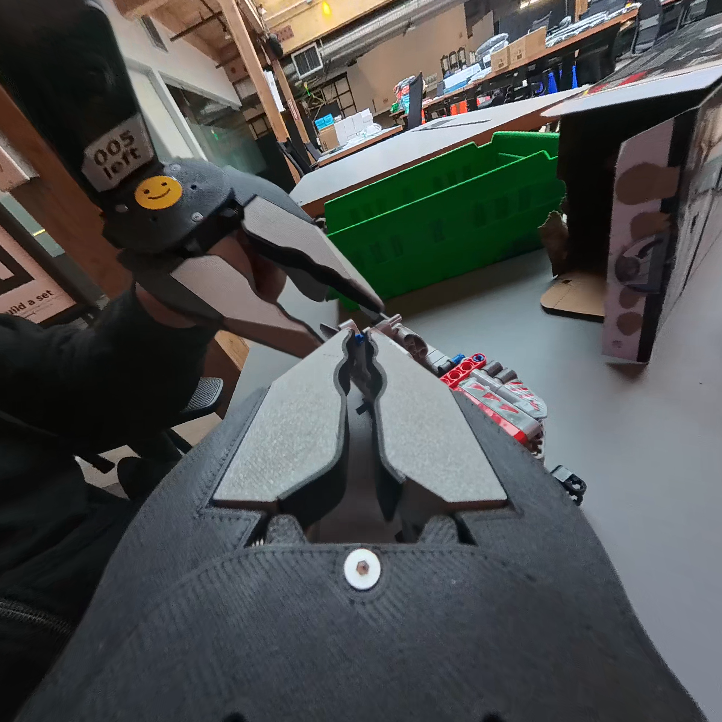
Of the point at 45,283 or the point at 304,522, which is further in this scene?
the point at 45,283

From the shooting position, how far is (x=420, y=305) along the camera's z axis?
0.353 metres

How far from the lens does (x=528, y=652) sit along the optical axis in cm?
4.1

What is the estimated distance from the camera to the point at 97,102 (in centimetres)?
13.1

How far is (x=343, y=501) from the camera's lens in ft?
0.655

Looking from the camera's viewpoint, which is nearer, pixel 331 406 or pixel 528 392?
pixel 331 406

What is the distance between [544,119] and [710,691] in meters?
0.880

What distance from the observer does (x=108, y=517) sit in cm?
27.0

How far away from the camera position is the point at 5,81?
11.1cm

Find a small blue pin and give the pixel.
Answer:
(357, 339)

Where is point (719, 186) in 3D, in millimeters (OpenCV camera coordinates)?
(239, -116, 202)

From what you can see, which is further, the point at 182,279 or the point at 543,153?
the point at 543,153

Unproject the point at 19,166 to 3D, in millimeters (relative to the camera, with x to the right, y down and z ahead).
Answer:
(-711, -406, 631)

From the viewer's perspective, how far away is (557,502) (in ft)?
0.211

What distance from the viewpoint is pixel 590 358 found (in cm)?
21.7

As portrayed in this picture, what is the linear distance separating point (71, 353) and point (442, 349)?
35.6 cm

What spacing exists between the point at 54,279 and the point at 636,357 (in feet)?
2.868

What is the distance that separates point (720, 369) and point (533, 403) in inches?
5.83
